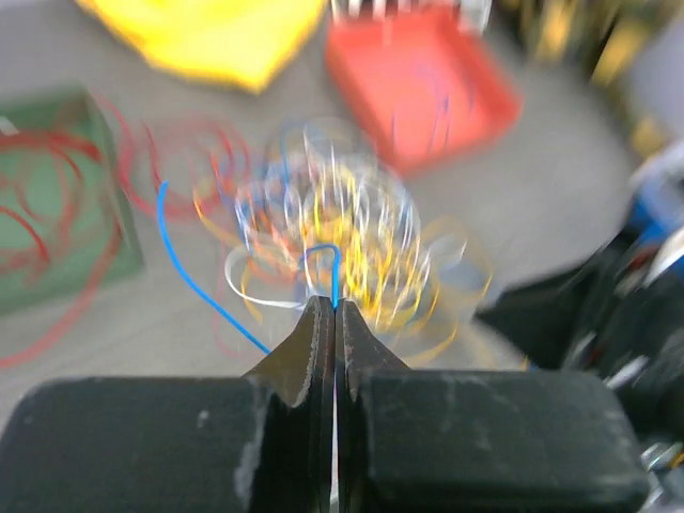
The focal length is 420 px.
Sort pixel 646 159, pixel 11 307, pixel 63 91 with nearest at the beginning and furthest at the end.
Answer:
pixel 11 307, pixel 63 91, pixel 646 159

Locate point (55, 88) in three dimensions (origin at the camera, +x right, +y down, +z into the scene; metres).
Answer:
(-0.343, -0.203, 0.494)

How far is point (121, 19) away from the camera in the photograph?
1.558 ft

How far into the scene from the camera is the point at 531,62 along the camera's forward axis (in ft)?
2.083

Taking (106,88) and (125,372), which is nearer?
(125,372)

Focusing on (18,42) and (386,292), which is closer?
(386,292)

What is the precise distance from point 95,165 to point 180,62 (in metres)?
0.161

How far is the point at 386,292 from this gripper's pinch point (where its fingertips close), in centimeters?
32.9

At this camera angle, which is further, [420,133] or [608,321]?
[420,133]

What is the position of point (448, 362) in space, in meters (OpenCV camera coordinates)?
(0.118, 0.117, 0.470)

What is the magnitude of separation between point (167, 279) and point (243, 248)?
86 millimetres

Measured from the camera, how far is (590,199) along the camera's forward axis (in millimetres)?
574

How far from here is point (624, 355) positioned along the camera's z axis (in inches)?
9.82

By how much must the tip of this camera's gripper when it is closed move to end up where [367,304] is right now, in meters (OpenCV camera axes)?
(0.030, 0.031, 0.310)

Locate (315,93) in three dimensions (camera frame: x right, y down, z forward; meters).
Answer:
(-0.036, -0.218, 0.552)

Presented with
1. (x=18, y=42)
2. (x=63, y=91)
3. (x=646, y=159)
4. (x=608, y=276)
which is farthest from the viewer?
(x=646, y=159)

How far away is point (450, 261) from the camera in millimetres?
509

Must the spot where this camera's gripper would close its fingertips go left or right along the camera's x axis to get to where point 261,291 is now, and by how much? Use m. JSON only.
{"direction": "left", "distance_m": 0.086}

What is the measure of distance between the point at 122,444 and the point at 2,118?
0.542 meters

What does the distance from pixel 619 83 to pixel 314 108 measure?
1.462 feet

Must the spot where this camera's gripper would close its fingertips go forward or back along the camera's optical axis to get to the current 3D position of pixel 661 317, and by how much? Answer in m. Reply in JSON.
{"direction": "forward", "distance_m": 0.086}

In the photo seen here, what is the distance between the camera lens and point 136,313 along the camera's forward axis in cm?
43.1

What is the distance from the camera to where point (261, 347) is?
1.448ft

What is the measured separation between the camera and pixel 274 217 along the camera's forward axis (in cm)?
48.3

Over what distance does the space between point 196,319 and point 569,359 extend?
34.5cm

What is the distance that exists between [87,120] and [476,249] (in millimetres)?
480

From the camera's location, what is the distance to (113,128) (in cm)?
49.0
